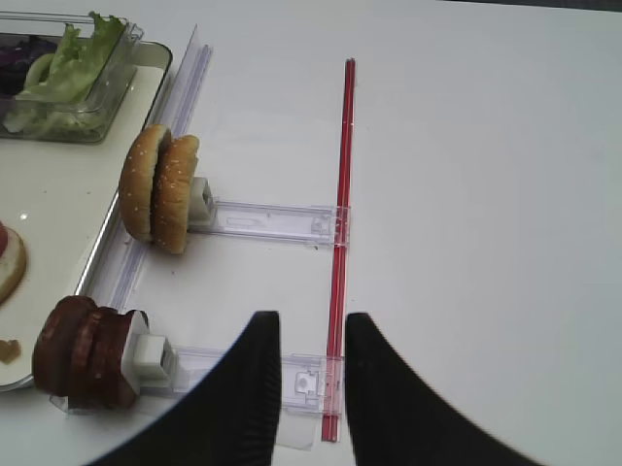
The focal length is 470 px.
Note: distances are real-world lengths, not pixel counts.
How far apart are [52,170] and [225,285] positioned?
195 millimetres

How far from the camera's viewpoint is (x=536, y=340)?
0.343m

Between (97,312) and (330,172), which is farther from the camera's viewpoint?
(330,172)

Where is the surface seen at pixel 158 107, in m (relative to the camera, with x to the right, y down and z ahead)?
(-0.149, -0.107, 0.459)

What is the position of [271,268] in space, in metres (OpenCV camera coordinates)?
(-0.033, 0.039, 0.371)

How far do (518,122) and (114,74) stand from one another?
38.9 centimetres

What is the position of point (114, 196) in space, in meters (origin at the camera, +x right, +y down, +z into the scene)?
(-0.164, -0.018, 0.392)

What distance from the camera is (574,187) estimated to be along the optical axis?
0.426 m

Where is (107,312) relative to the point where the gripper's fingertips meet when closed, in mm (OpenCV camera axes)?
(-125, 32, 167)

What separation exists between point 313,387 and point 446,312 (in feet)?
0.370

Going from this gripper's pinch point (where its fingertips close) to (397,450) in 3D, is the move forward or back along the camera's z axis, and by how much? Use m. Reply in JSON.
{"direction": "back", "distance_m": 0.059}

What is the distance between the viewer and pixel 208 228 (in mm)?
387

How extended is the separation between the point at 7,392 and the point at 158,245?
5.34 inches

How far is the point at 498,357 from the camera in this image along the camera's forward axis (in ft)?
1.097

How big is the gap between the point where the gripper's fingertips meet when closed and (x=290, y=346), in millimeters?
224

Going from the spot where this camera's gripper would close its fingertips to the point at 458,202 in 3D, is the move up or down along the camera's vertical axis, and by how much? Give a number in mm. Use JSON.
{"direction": "up", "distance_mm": 39}

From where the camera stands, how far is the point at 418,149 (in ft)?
1.461

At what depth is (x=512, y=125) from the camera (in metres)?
0.469

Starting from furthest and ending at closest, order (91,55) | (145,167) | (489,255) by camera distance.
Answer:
(91,55), (489,255), (145,167)

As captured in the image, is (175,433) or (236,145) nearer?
(175,433)

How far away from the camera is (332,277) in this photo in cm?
36.6

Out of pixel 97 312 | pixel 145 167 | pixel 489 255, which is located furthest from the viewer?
pixel 489 255

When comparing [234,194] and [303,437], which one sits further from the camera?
[234,194]

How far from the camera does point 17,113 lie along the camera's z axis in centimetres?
41.5

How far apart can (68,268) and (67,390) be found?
12.3 centimetres

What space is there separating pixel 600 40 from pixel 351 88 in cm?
30.8

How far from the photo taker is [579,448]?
0.996 ft
